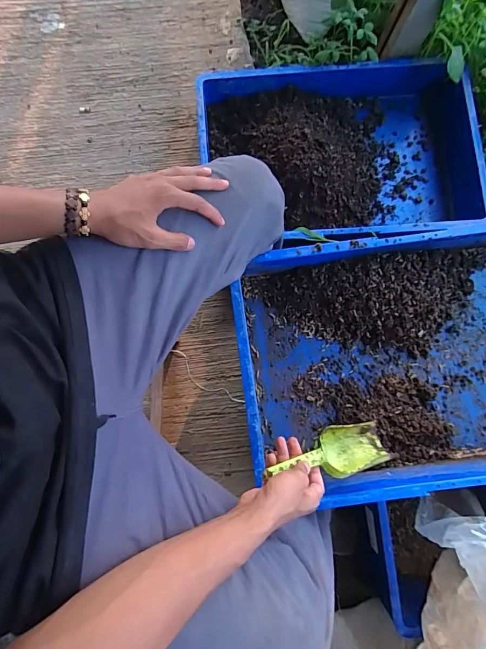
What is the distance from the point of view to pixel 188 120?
3.360 ft

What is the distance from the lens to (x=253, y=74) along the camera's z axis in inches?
36.37

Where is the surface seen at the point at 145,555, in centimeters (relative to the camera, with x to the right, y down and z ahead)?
(-9.9, 22.9, 38.3)

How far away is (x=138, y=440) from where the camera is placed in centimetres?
42.6

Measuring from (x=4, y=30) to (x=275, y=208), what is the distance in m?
1.179

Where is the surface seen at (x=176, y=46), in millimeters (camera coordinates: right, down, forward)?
(-203, -846, 1054)

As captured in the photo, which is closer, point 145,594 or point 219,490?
point 145,594

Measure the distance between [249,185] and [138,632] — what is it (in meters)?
0.482

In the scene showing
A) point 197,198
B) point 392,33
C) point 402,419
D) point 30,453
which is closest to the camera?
point 30,453

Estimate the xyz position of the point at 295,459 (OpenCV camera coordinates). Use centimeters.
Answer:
(7.3, 18.9, 54.3)

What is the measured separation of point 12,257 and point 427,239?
0.687m

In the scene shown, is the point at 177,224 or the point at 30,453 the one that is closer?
the point at 30,453

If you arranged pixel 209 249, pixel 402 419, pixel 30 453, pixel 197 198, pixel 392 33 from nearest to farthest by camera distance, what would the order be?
pixel 30 453
pixel 197 198
pixel 209 249
pixel 402 419
pixel 392 33

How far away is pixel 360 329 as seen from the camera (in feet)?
2.528

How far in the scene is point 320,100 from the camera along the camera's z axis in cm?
100.7

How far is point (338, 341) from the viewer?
78.9 centimetres

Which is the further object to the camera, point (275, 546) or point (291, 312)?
point (291, 312)

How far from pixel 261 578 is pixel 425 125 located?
116.4 cm

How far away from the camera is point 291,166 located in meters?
0.889

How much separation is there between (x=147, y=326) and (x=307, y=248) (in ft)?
1.265

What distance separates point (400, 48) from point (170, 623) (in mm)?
1241

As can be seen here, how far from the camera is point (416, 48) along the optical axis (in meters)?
0.929

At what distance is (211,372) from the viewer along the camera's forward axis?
3.159 ft
